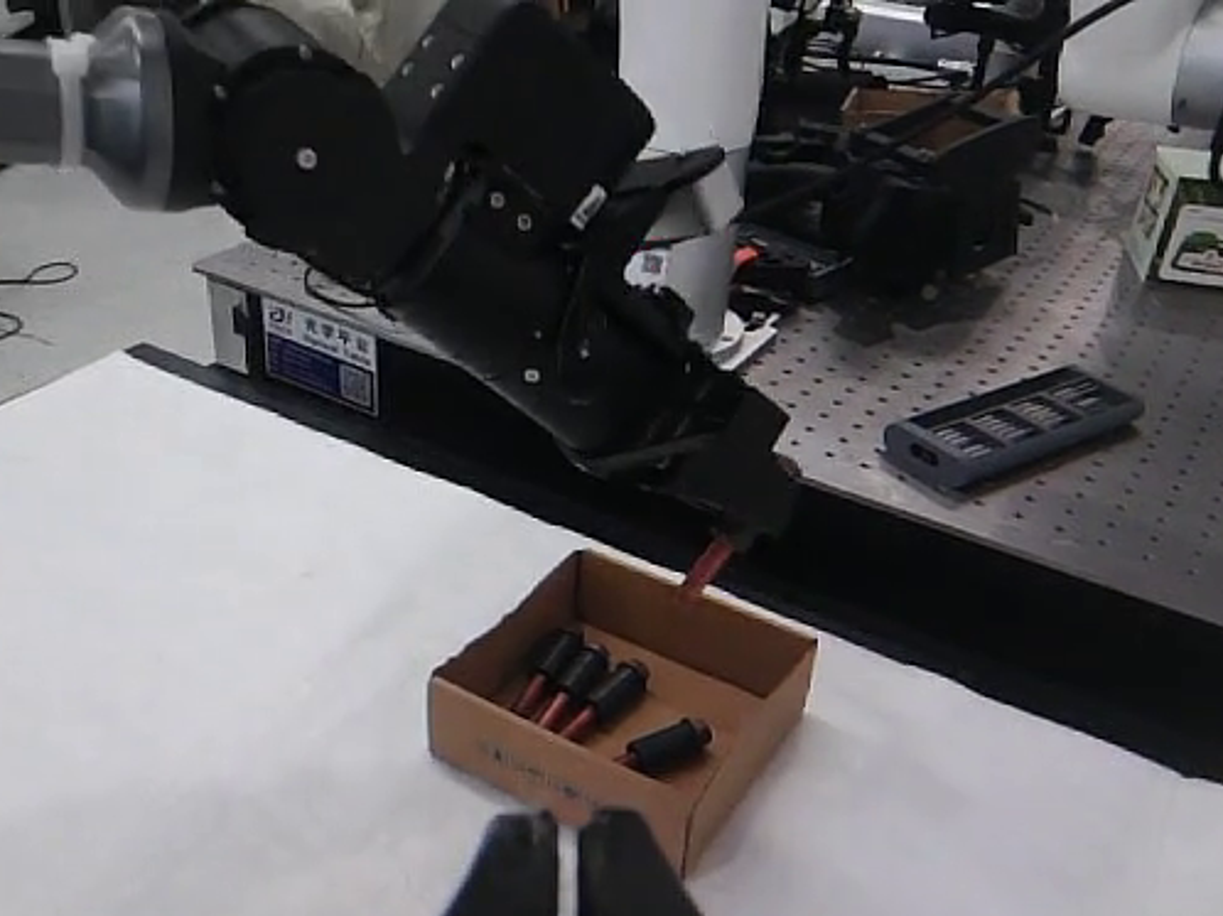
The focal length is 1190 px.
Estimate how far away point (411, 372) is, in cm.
90.4
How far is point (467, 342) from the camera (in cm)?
41.7
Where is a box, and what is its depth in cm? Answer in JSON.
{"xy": [730, 669], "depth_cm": 65.7}
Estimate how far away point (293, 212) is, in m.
0.369
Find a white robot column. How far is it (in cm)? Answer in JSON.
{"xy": [691, 55], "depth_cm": 75.4}
